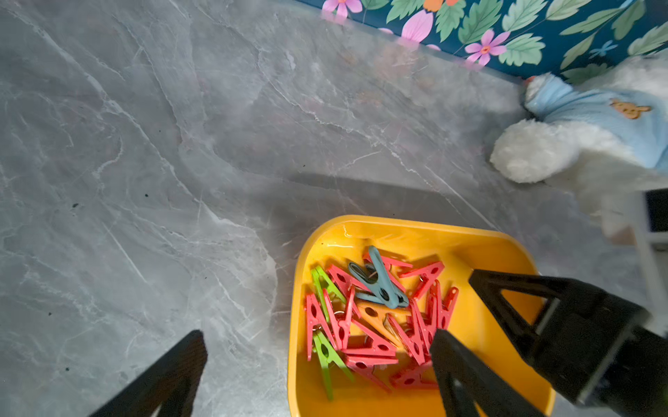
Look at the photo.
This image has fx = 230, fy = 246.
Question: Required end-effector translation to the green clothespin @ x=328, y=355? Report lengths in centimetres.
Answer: right by 0.4 centimetres; down by 12.5 centimetres; forward by 7.5 centimetres

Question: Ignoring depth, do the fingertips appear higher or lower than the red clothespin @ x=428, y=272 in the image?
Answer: lower

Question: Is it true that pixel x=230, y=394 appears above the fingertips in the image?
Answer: no

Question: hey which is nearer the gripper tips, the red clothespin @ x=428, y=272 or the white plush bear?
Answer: the red clothespin

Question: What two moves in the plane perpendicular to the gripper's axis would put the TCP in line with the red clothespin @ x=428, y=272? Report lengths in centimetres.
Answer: right by 11.6 centimetres; down by 8.7 centimetres

